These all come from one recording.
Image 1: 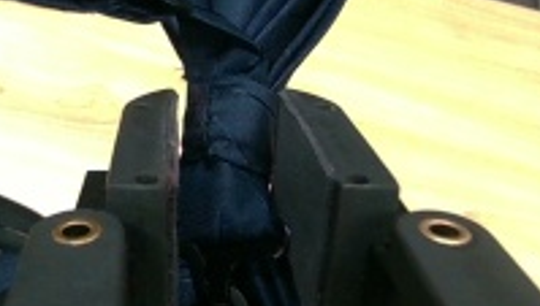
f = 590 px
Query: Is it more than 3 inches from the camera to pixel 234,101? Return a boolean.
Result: true
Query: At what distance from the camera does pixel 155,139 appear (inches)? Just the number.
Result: 3.3
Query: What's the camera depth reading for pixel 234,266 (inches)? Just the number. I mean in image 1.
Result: 3.8
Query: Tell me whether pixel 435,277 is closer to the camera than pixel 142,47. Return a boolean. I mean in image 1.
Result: true
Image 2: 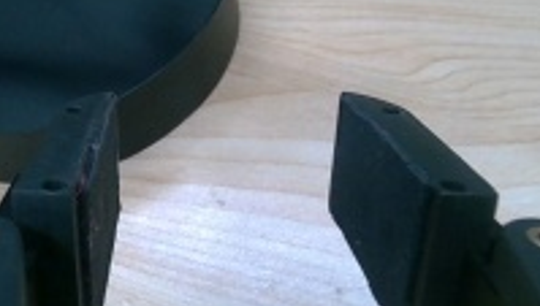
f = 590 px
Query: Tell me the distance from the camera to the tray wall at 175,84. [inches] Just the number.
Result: 7.8
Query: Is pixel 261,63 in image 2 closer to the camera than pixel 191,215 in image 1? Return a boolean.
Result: false
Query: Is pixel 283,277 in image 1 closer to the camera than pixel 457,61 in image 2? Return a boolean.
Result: true
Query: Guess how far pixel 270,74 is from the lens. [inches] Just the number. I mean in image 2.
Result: 8.9
